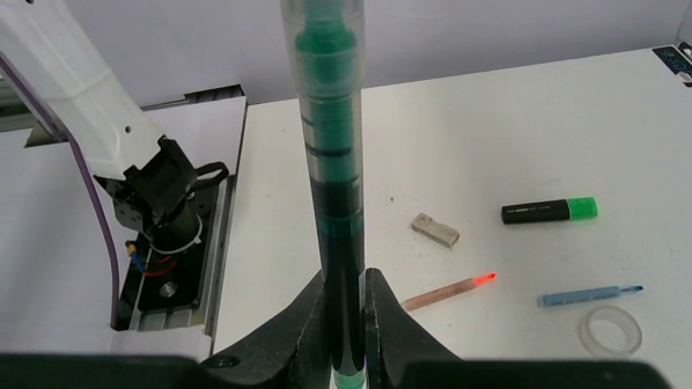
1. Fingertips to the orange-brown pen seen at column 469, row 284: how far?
roughly 351 mm
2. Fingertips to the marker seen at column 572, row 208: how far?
roughly 439 mm
